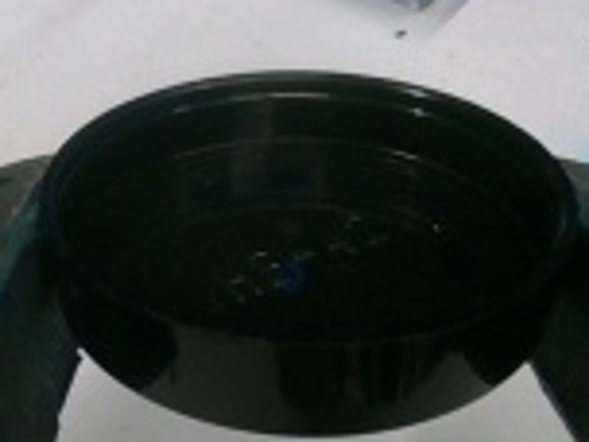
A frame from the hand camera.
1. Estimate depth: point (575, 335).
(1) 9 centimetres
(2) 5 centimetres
(1) 9 centimetres
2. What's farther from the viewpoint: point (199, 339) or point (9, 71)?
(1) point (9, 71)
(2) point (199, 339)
(1) point (9, 71)
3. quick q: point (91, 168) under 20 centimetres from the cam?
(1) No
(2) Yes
(2) Yes
